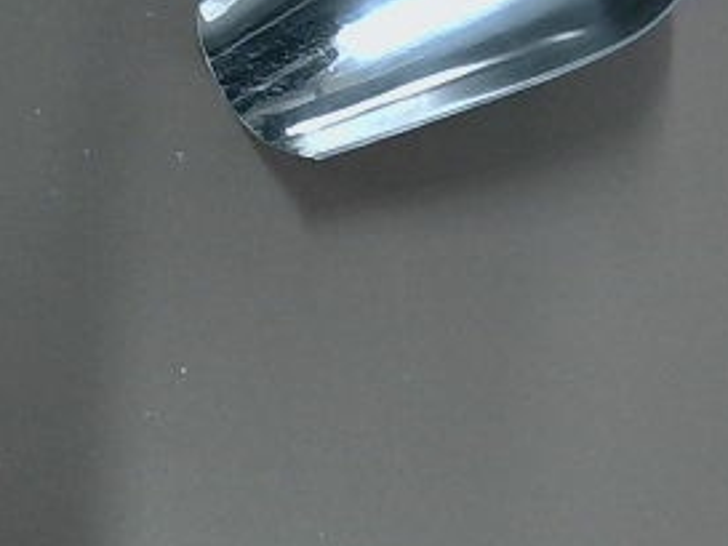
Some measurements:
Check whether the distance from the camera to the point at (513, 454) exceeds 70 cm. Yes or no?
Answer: No.
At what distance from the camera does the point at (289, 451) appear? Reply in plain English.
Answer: I'd say 35.6 cm.
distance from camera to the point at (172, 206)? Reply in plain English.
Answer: About 35.5 cm from the camera.
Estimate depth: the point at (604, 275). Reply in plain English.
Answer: 36.4 cm from the camera.
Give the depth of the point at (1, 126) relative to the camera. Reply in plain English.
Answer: Estimated at 35.1 cm.
